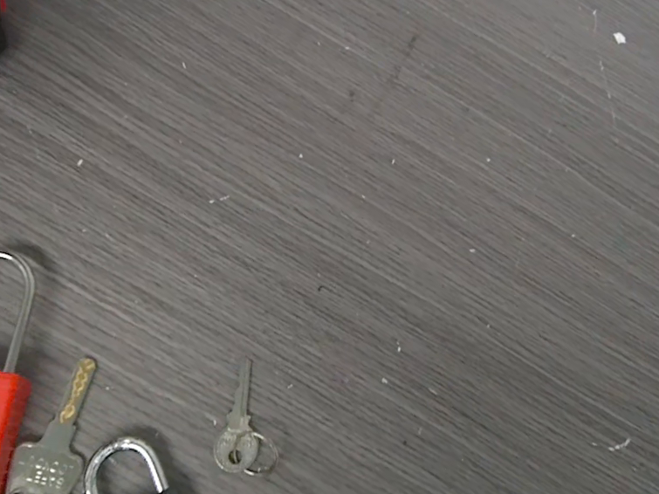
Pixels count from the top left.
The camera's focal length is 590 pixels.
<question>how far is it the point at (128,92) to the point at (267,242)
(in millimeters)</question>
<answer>The distance is about 89 mm.</answer>
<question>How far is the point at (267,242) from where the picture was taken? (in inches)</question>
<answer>It's roughly 10.0 in from the lens.</answer>
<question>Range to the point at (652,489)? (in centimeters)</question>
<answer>Estimated at 25.9 cm.</answer>
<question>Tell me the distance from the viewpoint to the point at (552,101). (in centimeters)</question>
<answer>Depth: 31.7 cm.</answer>
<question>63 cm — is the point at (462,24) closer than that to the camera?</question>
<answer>yes</answer>
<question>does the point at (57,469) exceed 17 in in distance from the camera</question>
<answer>no</answer>
